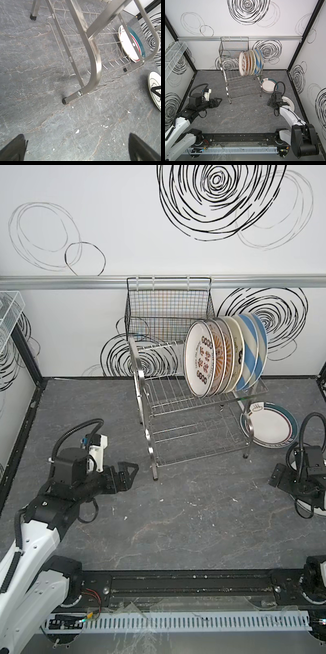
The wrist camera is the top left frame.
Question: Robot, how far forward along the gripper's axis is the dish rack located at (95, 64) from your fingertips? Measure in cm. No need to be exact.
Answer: roughly 9 cm

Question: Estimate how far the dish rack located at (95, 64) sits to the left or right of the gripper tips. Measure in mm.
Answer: right by 27 mm

